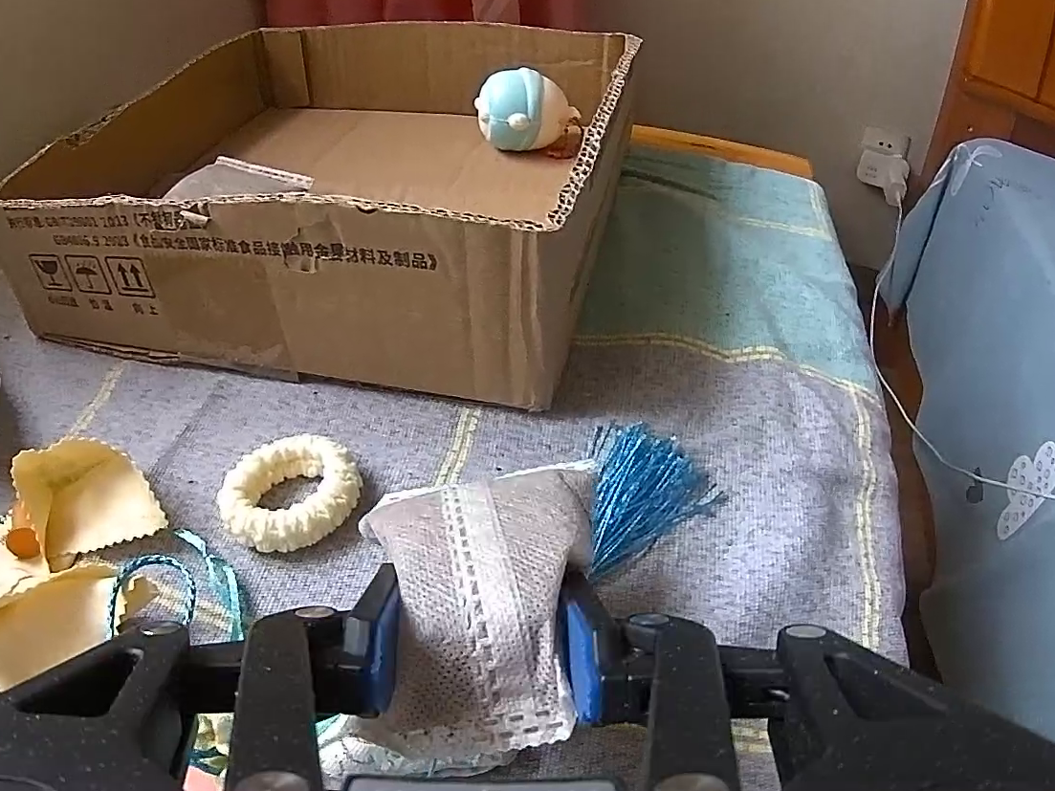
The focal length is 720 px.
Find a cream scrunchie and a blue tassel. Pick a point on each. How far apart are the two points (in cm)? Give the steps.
Cream scrunchie: pixel (314, 456), depth ≈ 23.8 cm
Blue tassel: pixel (648, 487), depth ≈ 22.9 cm
Offset in the image plane ≈ 11.2 cm
Depth offset = 23.8 - 22.9 = 0.9 cm
Distance = √(offset in the image plane² + depth offset²) = √(11.2² + 0.9²) = 11.2 cm
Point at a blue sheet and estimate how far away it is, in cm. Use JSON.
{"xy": [1052, 340], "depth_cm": 52.7}
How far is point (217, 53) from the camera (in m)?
0.385
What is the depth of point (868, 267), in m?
1.176
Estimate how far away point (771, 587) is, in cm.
20.1
